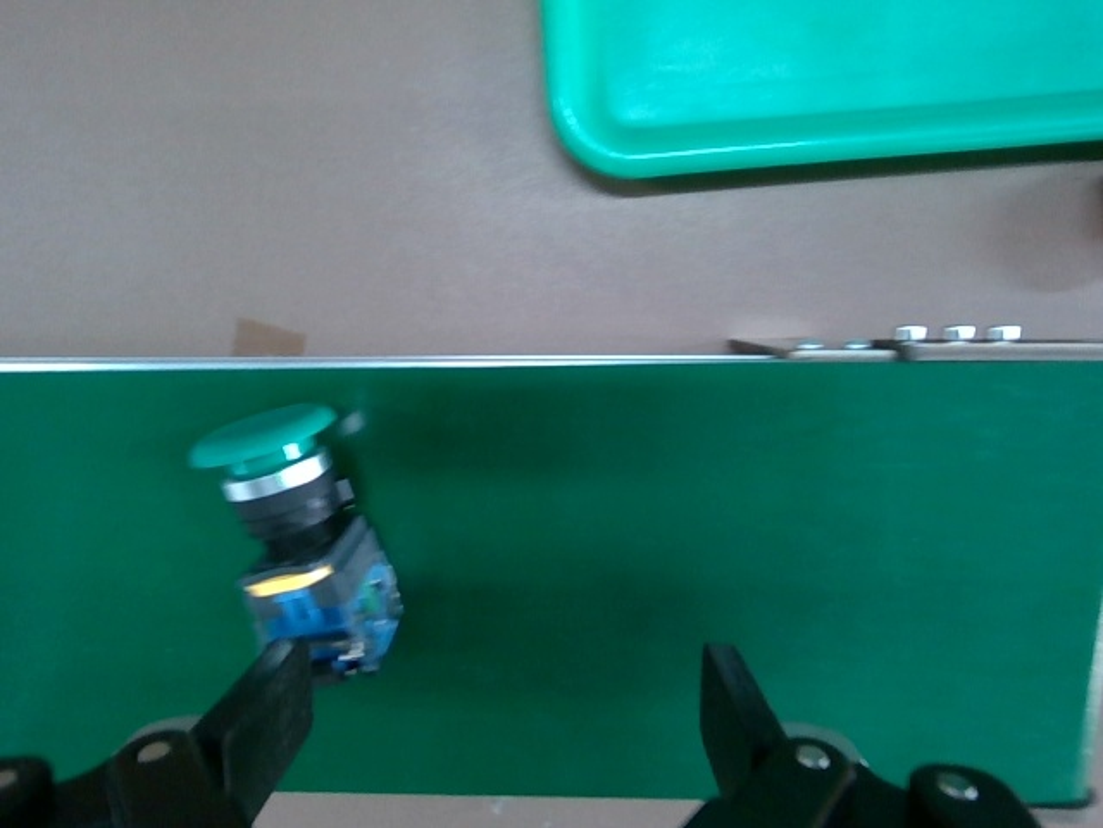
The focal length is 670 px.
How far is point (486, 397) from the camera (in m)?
0.203
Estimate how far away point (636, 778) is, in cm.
22.4
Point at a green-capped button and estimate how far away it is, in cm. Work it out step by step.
Pixel: (254, 447)
Edges: (193, 465), (330, 423)
Span in the image = sqrt((330 - 193)**2 + (465 - 423)**2) = 143 px
Real span ~ 4.1 cm
Depth = focal length * real span / span in the image = 670 * 4.1 / 143 = 19.2 cm
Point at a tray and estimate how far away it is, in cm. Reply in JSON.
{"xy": [664, 87], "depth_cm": 25.0}
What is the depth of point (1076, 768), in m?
0.221
